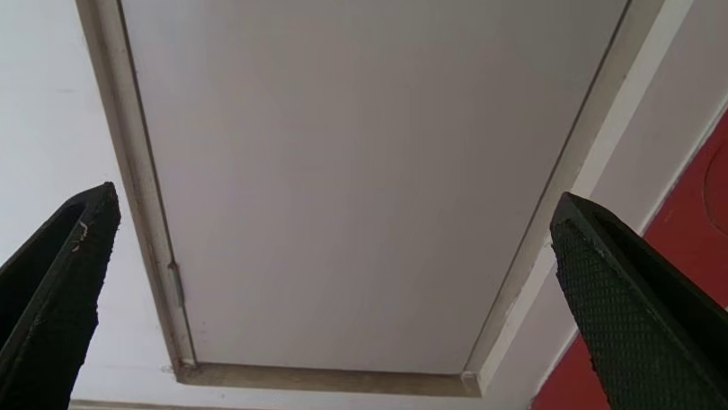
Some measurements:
The surface at (334,117) or the surface at (381,361), farther from camera? Reply in plain English.
Comparing the surface at (381,361) and the surface at (334,117), the more distant object is the surface at (381,361).

Compute the depth of the surface at (574,134) in camera coordinates. Round it. Reply in plain English.
The surface at (574,134) sits 73 cm from the camera.

For this image, determine the depth of the surface at (407,18). Round it. Reply in plain English.
From the viewpoint of this photo, the surface at (407,18) is 61 cm away.

What's the depth of the surface at (562,15) in this frame? Round it. Reply in plain English.
The range from the camera to the surface at (562,15) is 62 cm.

Can you measure the surface at (574,134) to the surface at (381,361)? Round it. Reply in plain English.
The straight-line distance between the surface at (574,134) and the surface at (381,361) is 55 cm.

Is the surface at (183,2) more in the foreground than the surface at (209,149)? (yes/no)
Yes.

From the surface at (407,18), how far is the surface at (334,117)? Round it. Reply in plain English.
The surface at (407,18) and the surface at (334,117) sit about 14 cm from each other.

I'm wondering how far the surface at (183,2) is from the surface at (209,149). Round it. Reply in plain English.
The surface at (209,149) and the surface at (183,2) are 19 cm apart.

